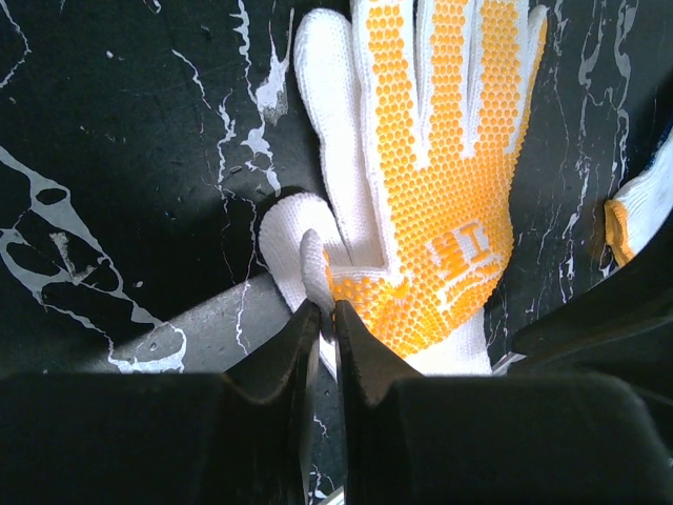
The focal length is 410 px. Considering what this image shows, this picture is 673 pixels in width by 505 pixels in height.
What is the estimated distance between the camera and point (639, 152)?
1.051 ft

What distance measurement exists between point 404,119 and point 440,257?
0.06 metres

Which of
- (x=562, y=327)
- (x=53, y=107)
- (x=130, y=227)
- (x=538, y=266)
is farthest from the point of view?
(x=538, y=266)

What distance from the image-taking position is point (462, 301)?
19.4 cm

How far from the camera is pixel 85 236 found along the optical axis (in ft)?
0.41

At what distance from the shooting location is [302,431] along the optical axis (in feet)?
0.27

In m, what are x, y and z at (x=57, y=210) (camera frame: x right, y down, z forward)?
(-0.080, -0.013, 0.120)

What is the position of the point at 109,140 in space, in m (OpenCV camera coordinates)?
(-0.065, -0.035, 0.122)

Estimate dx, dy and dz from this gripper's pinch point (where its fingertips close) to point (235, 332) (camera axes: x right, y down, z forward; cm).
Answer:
(-3.7, 1.2, 1.6)

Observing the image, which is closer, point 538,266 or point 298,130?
point 298,130

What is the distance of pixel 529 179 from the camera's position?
248 mm

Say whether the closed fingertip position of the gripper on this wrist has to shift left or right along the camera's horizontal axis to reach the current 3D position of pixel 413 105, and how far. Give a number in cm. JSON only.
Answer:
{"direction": "right", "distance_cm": 3.5}

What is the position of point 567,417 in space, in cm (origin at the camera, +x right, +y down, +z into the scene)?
(1.9, 1.2, 3.2)

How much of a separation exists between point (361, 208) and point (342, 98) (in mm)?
43

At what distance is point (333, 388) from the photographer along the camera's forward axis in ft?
0.68

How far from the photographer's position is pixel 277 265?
0.529 feet

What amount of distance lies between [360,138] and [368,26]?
3.8cm

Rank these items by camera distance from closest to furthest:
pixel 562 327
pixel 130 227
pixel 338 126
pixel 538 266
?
pixel 130 227 < pixel 338 126 < pixel 562 327 < pixel 538 266

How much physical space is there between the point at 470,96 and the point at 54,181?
0.16 m

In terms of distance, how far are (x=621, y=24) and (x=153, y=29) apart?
28.1 centimetres

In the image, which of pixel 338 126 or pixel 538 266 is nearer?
pixel 338 126

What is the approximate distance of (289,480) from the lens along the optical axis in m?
0.07

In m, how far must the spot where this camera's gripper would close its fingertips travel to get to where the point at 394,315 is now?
0.04

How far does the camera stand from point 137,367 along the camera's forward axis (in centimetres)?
14.8

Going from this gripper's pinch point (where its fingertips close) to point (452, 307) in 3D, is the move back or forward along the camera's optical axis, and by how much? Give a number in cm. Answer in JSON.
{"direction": "forward", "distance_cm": 4.1}

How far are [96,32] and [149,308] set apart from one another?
3.40 inches
